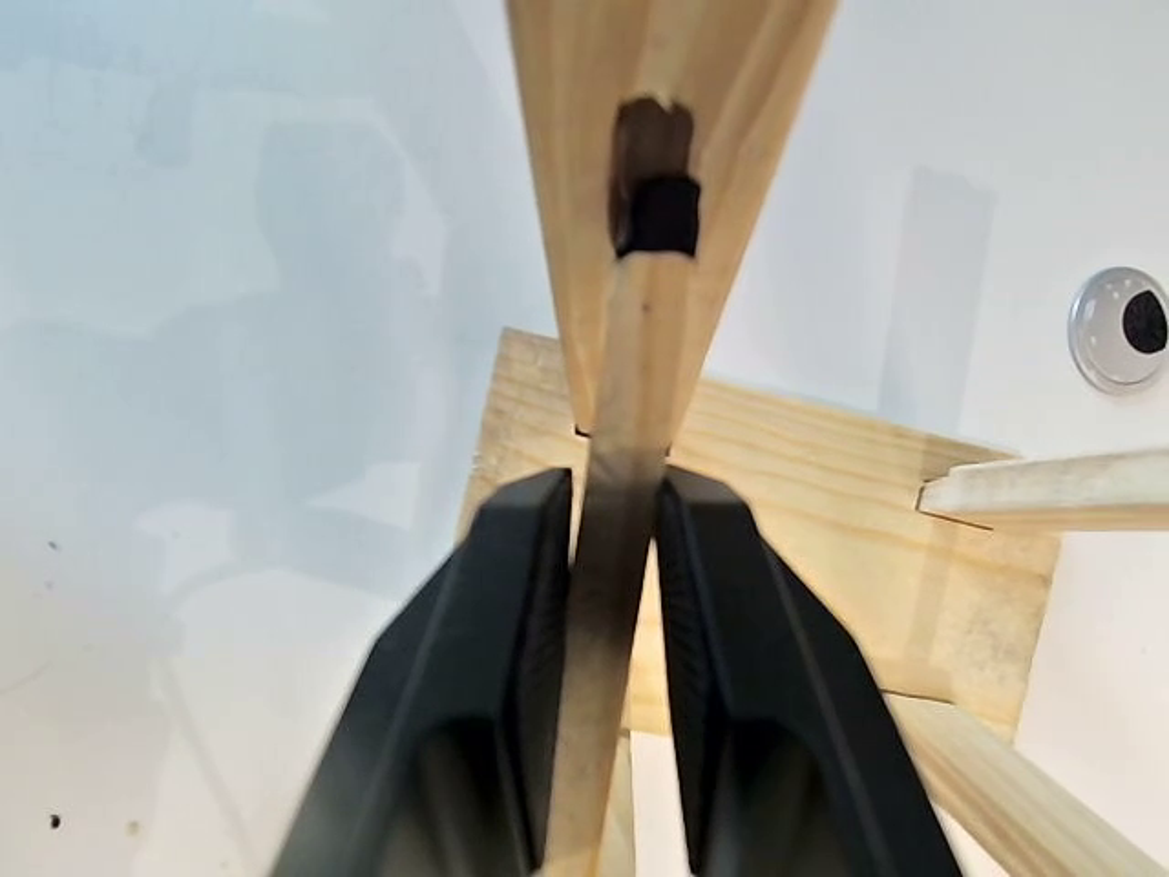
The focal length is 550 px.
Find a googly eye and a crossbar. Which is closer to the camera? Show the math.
Googly eye: pixel (1133, 331), depth: about 25.2 cm
Crossbar: pixel (614, 512), depth: about 8.9 cm
Comparison: 8.9 < 25.2
Closer to the camera: crossbar
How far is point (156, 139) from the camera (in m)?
0.19
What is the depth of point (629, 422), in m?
0.09
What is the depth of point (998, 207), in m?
0.24
